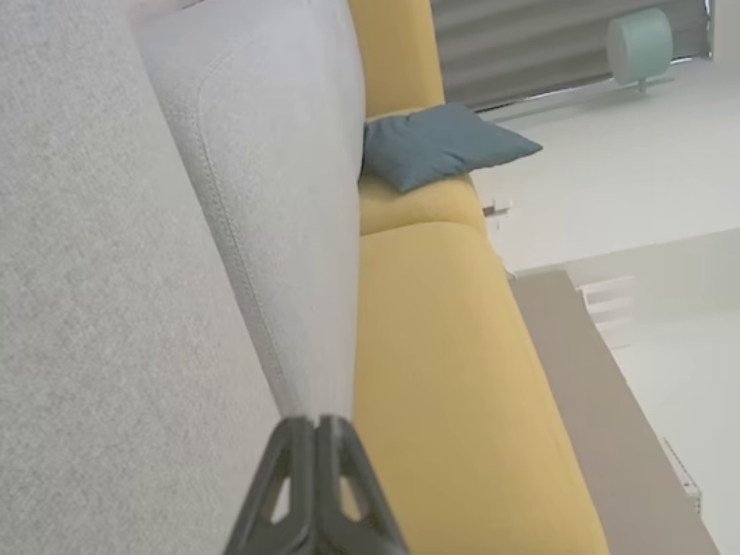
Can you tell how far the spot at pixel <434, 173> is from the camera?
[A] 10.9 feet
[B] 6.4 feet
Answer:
B
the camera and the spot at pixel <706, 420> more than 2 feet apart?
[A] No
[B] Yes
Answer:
B
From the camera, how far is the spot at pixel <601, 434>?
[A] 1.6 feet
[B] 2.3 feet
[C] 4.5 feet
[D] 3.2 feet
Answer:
C
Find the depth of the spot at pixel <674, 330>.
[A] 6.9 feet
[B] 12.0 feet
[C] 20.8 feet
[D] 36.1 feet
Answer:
A
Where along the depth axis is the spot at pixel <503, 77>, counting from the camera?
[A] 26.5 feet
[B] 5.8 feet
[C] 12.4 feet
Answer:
C
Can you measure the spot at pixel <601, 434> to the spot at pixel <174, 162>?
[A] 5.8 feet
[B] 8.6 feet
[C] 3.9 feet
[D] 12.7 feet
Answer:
C
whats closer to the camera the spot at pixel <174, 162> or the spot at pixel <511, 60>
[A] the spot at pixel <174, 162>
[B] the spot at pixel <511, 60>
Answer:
A
